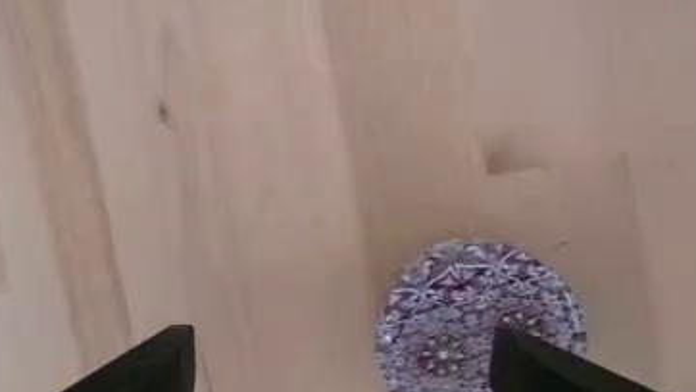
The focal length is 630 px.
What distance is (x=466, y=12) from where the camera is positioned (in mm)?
224

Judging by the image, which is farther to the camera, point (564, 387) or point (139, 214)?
point (139, 214)

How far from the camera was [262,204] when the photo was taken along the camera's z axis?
22.6cm

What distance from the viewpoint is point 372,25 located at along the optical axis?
0.738 ft

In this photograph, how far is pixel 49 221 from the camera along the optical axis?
230mm

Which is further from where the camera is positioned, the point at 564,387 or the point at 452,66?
the point at 452,66

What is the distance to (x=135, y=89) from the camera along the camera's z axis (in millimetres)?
229

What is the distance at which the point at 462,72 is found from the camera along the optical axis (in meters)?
0.22

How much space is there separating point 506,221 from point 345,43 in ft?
0.28

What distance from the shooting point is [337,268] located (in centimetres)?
22.5

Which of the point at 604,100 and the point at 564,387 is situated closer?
the point at 564,387

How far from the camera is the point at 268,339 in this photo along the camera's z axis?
0.23 m

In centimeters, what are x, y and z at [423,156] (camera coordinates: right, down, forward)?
(2.6, -1.3, 22.4)

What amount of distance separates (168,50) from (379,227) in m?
0.10

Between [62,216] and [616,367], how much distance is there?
0.685 ft

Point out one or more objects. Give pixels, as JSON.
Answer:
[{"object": "purple patterned tin", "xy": [481, 339]}]

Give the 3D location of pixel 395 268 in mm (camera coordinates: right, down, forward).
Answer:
(16, 26, 225)
